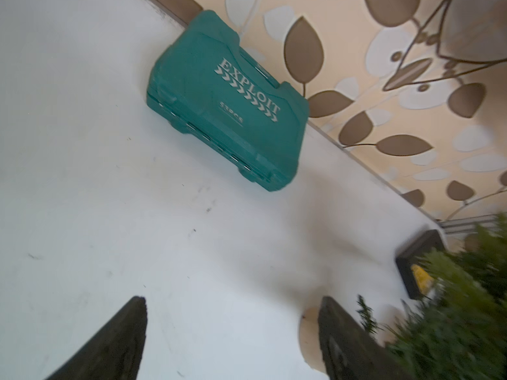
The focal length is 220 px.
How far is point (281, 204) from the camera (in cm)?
37.0
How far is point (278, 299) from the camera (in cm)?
31.5
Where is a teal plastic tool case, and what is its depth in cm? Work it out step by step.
Position in the image: (217, 96)
Opposite edges: (168, 47), (297, 162)
Span in the image = √((297 − 168)² + (162 − 47)²) = 173 px
Actual span ≈ 23.4 cm
Distance = focal length × actual span ÷ span in the image = 220 × 23.4 ÷ 173 = 29.8 cm
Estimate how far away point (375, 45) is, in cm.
36.6
